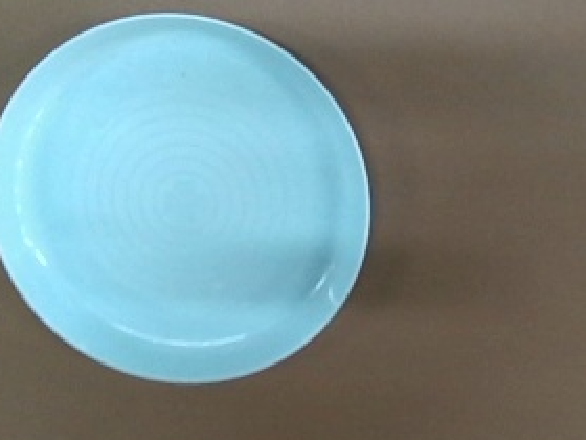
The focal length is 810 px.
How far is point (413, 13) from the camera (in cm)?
38.0
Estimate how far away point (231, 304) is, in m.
0.424
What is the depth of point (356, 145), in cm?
38.6
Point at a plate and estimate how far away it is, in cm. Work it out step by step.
Position in the image: (181, 183)
Edges: (178, 15), (178, 382)
Apparent span = 382 − 15 = 367 px
True span ≈ 18.5 cm
Depth = focal length × true span ÷ apparent span = 810 × 18.5 ÷ 367 = 40.8 cm
